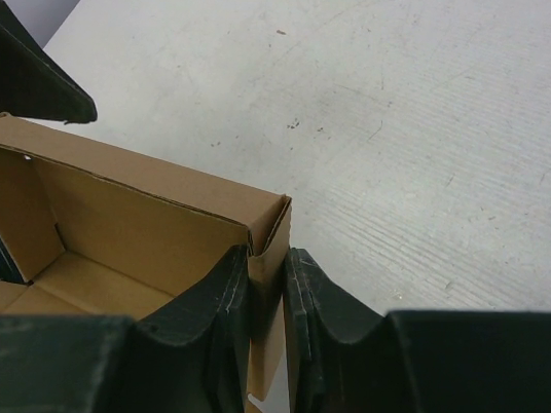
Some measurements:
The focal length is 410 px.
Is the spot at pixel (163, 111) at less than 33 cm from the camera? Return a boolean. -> False
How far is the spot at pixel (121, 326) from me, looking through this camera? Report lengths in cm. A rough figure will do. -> 3 cm.
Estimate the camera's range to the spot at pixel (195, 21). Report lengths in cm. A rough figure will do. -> 46 cm.
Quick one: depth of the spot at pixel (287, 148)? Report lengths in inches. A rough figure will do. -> 13 in.
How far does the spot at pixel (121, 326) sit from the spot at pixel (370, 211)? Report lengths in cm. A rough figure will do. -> 27 cm.
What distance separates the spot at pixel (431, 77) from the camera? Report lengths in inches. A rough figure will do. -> 12 in.
